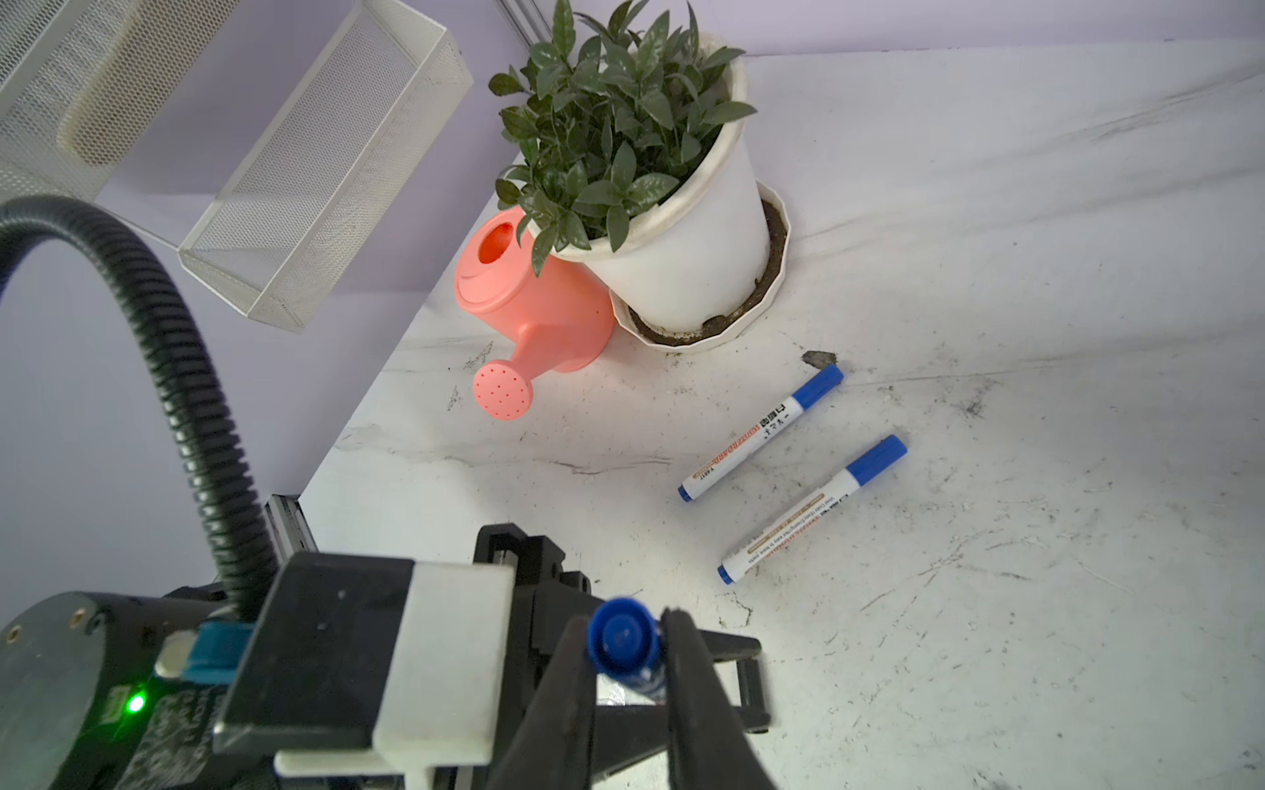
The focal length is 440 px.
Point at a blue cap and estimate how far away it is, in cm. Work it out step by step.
Location: (622, 640)
Edge pixels: (587, 640), (657, 635)
Span in pixels = sqrt((657 - 587)**2 + (640 - 635)**2) = 70 px
Physical span ~ 1.3 cm
Distance = focal length * physical span / span in pixels = 440 * 1.3 / 70 = 8.2 cm
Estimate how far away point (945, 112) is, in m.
0.338
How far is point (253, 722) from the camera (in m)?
0.071
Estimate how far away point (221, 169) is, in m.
0.464
